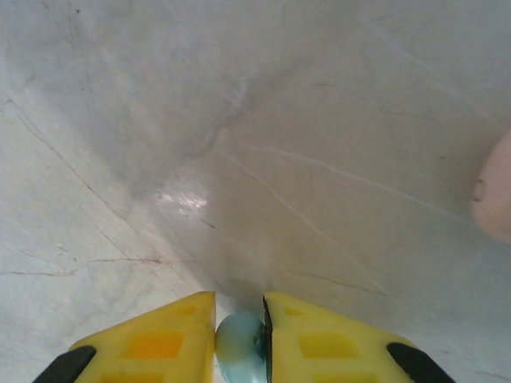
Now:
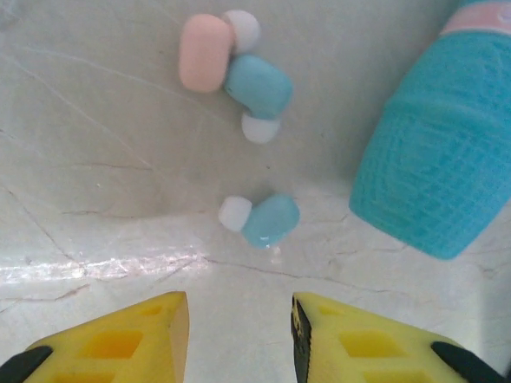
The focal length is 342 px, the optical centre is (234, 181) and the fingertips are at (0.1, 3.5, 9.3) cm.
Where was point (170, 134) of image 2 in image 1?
[426, 261]
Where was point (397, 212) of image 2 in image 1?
out of view
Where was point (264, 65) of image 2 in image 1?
out of view
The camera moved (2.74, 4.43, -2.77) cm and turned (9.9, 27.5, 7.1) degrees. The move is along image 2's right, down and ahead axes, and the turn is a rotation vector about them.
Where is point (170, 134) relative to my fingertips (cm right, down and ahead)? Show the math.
Same point in image 1: (426, 261)
Lens distortion: small
With the camera's turn undone = (426, 261) rotated by (-9.9, -27.5, -7.1) degrees = (260, 298)
Parallax in y = 298 - 134 = 164 px
Pixels from centre = 298 - 181 = 117 px
Depth = (focal length · move down - pixels from centre · move ahead) / parallax = (342 · 4.43 - 117 · (-2.77)) / 164 = (1515.06 - (-324.09)) / 164 = 1839.15 / 164 = 11.2 cm
Right of the camera = (x - centre x) · depth / focal length = (170 - 234) · 11.2 / 342 = -2.1 cm
Down from the camera = (y - centre y) · depth / focal length = (134 - 181) · 11.2 / 342 = -1.5 cm
Offset = (right, down, depth) - fingertips = (-2.1, -1.5, 11.2) - (0.1, 3.5, 9.3) = (-2.2, -5.0, 1.9) cm
Between the fingers? no
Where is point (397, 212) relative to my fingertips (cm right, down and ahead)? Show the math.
Same point in image 1: out of view, so can't triangulate
Depth by eye ≈ 9.8 cm
Right of the camera = (x - centre x) · depth / focal length = (397 - 234) · 9.8 / 342 = 4.7 cm
Down from the camera = (y - centre y) · depth / focal length = (212 - 181) · 9.8 / 342 = 0.9 cm
Offset = (right, down, depth) - fingertips = (4.7, 0.9, 9.8) - (0.1, 3.5, 9.3) = (4.6, -2.6, 0.5) cm
Between the fingers? no
